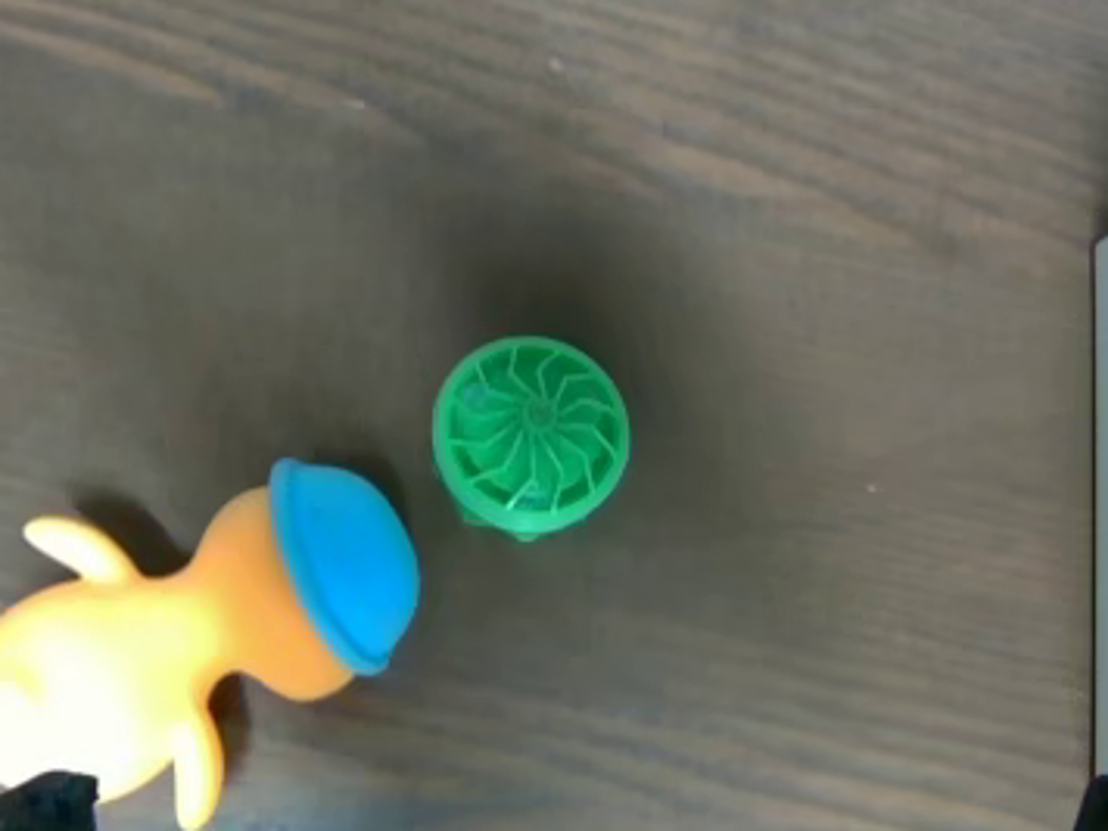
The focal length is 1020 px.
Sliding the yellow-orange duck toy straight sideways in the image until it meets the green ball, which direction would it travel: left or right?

right

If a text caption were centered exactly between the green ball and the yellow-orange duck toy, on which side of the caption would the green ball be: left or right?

right

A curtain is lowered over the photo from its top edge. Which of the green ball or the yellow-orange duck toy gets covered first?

the green ball

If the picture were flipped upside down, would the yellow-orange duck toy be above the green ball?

yes

